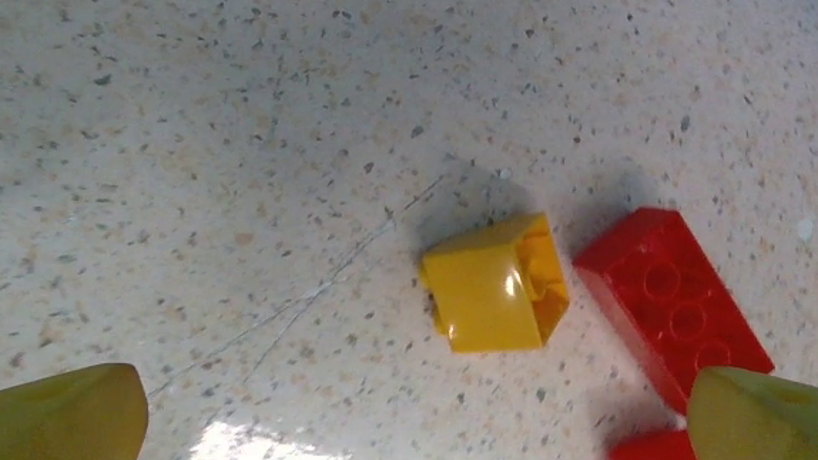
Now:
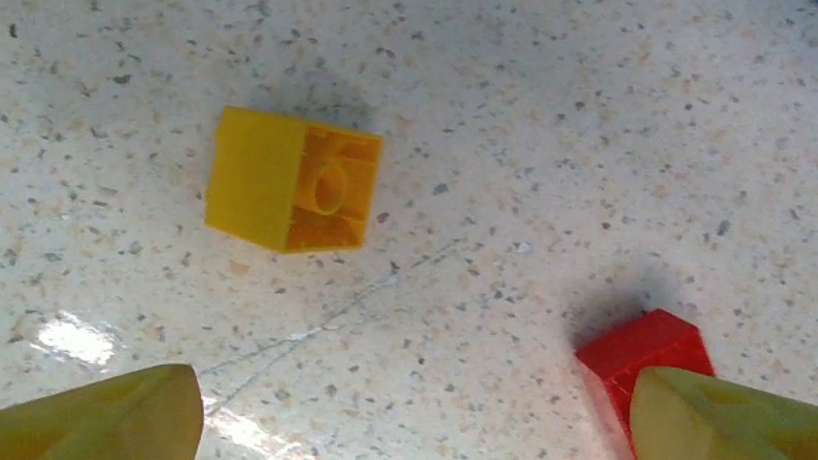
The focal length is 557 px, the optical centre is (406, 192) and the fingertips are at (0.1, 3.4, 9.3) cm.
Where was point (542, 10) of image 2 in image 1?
out of view
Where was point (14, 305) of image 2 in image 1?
[39, 311]
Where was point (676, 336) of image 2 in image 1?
[661, 222]
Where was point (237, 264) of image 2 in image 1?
[241, 234]
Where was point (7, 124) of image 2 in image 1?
[2, 141]
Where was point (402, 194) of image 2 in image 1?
[383, 142]
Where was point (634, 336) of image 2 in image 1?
[623, 234]
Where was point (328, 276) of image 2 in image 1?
[328, 232]
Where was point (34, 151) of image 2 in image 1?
[32, 162]
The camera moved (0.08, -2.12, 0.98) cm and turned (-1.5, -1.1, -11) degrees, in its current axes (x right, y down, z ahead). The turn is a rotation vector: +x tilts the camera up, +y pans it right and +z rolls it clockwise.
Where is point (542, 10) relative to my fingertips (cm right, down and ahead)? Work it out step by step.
Match in image 1: out of view, so can't triangulate
Estimated depth ≈ 16.3 cm
Right of the camera = (x − centre x) × depth ÷ focal length = (542 − 406) × 16.3 ÷ 557 = 4.0 cm
Down from the camera = (y − centre y) × depth ÷ focal length = (10 − 192) × 16.3 ÷ 557 = -5.3 cm
Offset = (right, down, depth) − fingertips = (4.0, -5.3, 16.3) − (0.1, 3.4, 9.3) = (3.9, -8.7, 7.0) cm
Would the fingertips close on that exact spot? no
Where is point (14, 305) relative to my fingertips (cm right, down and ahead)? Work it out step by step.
Match in image 1: (39, 311)
Lens distortion: small
Corrected for the turn = (39, 311) rotated by (1.5, 1.1, 11) degrees = (41, 225)
Disparity in y = 225 − 305 = -80 px
Pixels from centre = 225 − 192 = 33 px
Depth = (focal length × move down − pixels from centre × move ahead) ÷ disparity = (557 × (-2.12) − 33 × 0.98) ÷ (-80) = (-1180.84 − 32.34) ÷ (-80) = -1213.18 ÷ (-80) = 15.2 cm
Right of the camera ≈ -10.9 cm
Down from the camera ≈ 3.1 cm
Offset = (right, down, depth) − fingertips = (-10.9, 3.1, 15.2) − (0.1, 3.4, 9.3) = (-11.0, -0.3, 5.9) cm
Would the fingertips close on that exact spot? no
